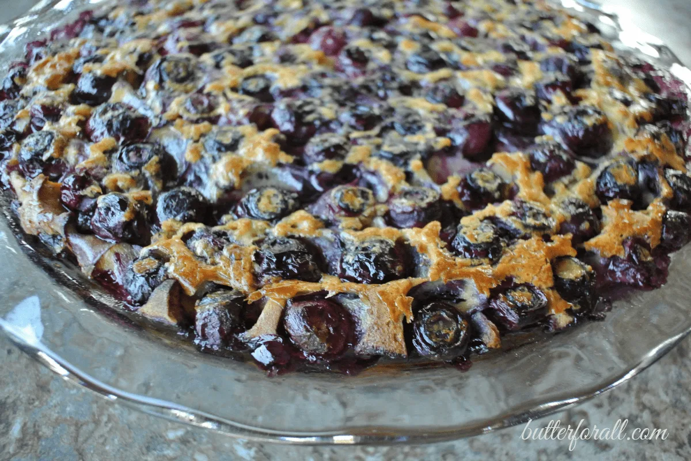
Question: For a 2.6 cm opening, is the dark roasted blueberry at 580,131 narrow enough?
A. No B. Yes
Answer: B.

